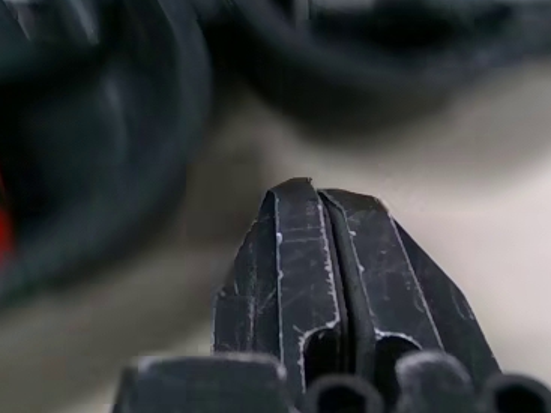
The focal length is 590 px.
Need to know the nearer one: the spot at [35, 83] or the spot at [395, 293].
The spot at [395, 293].
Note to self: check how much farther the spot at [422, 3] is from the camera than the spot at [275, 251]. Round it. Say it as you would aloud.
Two centimetres.
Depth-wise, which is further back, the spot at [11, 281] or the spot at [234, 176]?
The spot at [234, 176].
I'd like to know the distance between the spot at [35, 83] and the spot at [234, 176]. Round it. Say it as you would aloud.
Four centimetres.
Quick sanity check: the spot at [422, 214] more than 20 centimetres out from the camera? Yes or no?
No.
